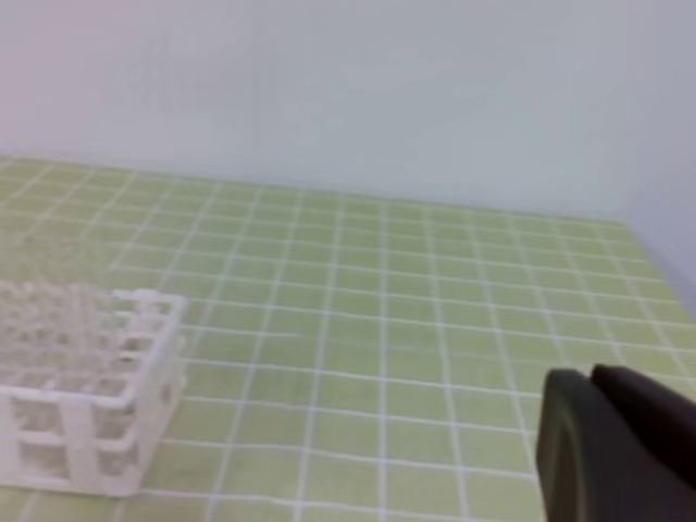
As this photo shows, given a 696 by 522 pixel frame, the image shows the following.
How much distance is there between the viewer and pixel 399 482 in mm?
393

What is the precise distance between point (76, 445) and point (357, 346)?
226mm

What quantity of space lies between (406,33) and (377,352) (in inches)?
14.28

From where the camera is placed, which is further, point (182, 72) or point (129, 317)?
point (182, 72)

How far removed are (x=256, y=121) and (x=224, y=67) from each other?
65 mm

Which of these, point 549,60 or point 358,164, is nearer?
point 549,60

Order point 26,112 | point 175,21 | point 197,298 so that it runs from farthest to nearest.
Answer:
point 26,112, point 175,21, point 197,298

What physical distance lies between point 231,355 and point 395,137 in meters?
0.369

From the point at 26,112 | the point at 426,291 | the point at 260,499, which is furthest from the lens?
the point at 26,112

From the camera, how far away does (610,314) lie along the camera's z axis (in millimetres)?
595

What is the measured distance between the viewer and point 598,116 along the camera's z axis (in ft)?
2.372

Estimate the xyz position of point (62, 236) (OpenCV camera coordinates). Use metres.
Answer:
(-0.252, -0.040, 0.614)

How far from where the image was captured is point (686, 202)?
768 millimetres

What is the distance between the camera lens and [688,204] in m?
0.768

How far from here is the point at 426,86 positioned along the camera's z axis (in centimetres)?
71.4

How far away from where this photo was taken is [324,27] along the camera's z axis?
27.11 inches

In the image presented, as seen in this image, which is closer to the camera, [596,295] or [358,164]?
[596,295]

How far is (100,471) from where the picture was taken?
35.3 cm

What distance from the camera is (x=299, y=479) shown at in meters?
0.386

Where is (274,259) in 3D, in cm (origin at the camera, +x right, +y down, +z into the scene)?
(-5.7, -1.9, 61.6)

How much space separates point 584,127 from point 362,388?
0.439 m

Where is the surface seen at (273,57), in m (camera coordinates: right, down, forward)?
(-0.066, -0.237, 0.706)

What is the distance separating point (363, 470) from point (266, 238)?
0.310 meters
